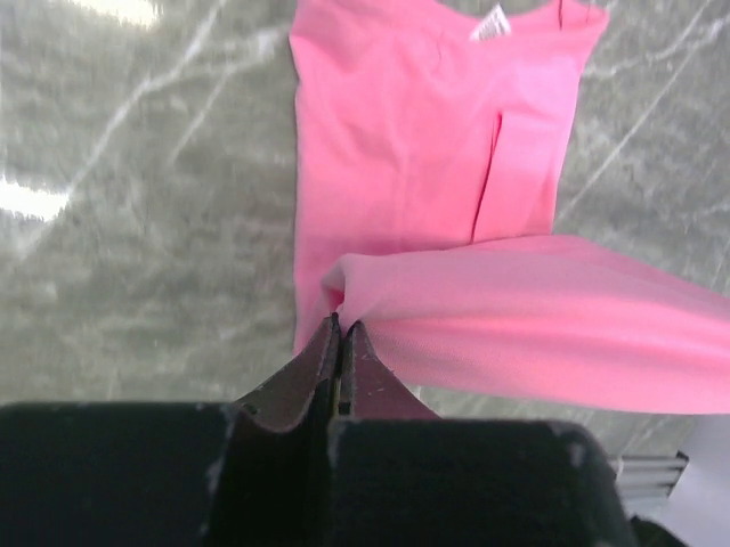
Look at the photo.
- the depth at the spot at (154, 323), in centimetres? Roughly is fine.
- Estimated at 26 centimetres.
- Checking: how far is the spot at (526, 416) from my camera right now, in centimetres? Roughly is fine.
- Roughly 45 centimetres from the viewpoint.
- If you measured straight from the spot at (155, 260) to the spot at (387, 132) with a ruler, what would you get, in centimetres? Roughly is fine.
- About 15 centimetres.
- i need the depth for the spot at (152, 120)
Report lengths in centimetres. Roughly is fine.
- Depth: 23 centimetres.
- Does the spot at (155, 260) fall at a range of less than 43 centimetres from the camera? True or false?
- True.
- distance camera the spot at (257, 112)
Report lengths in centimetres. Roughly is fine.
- Maybe 24 centimetres.
